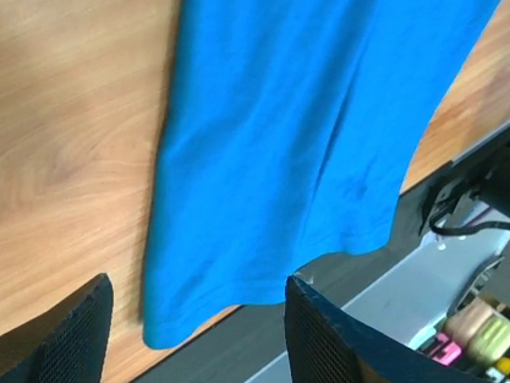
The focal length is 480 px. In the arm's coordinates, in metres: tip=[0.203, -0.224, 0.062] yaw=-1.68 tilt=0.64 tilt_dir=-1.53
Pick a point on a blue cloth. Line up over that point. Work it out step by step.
Blue cloth: at (327, 39)
Where the gripper would land: (103, 186)
Gap right in the picture ≈ 0.110 m
Gap up in the picture ≈ 0.032 m
Picture right, in the arm's axes = (cos(yaw), sin(yaw)) = (cos(-1.68), sin(-1.68)) = (-0.109, -0.994)
Picture up, in the arm's axes = (-sin(yaw), cos(yaw)) = (0.994, -0.109)
Move = gap right * picture right + gap up * picture up = 0.110 * (-0.109, -0.994) + 0.032 * (0.994, -0.109) = (0.020, -0.113) m
New position = tip + move = (0.203, -0.224) + (0.020, -0.113) = (0.223, -0.337) m
Length of the move = sqrt(0.020^2 + (-0.113)^2) = 0.115 m
Already lined up (within 0.02 m)? 0.115 >= 0.02, so no
